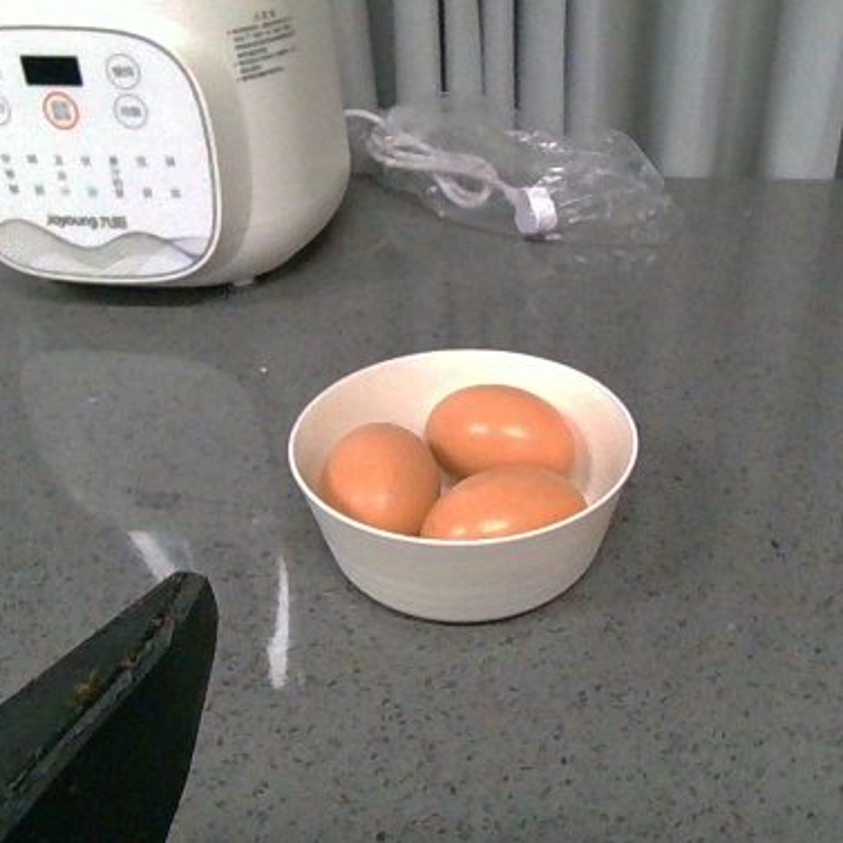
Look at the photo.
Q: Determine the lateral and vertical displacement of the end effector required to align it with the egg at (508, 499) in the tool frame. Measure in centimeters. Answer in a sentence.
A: To center the egg at (508, 499) on the tool axis, the gripper moves 0.2 centimeters left and 9.8 centimeters down.
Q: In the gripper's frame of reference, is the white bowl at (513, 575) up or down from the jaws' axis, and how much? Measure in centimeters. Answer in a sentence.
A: In the gripper frame, the vertical correction needed to align with the white bowl at (513, 575) is 11.6 centimeters down.
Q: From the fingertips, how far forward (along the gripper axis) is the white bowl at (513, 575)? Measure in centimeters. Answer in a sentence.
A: In the gripper's forward direction, the gap from the tips to the white bowl at (513, 575) measures 13.5 centimeters.
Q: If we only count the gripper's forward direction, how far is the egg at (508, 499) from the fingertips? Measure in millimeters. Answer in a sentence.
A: In the pointing direction, the distance still to close between the jaws and the egg at (508, 499) is 150 millimeters.
